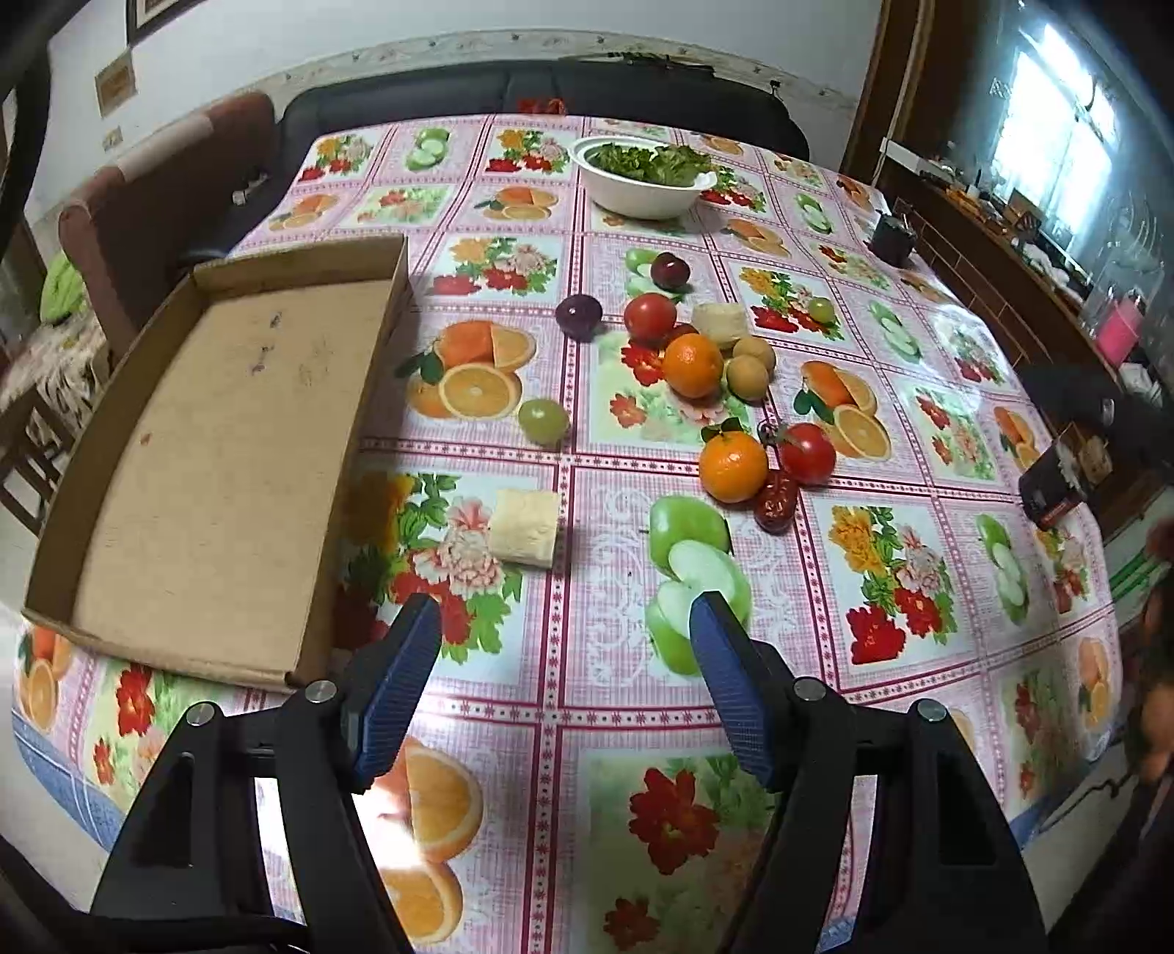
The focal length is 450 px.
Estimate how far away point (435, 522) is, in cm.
19.7
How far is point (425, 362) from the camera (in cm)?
25.5
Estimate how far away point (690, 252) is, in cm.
35.0
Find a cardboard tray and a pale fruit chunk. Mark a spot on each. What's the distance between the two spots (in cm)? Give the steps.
Cardboard tray: at (189, 544), depth ≈ 16.9 cm
Pale fruit chunk: at (523, 525), depth ≈ 17.0 cm
Gap across the image ≈ 17.5 cm
Depth gap = 17.0 - 16.9 = 0.1 cm
Distance = √(gap across the image² + depth gap²) = √(17.5² + 0.1²) = 17.5 cm
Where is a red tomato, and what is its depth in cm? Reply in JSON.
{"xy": [650, 316], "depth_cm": 25.9}
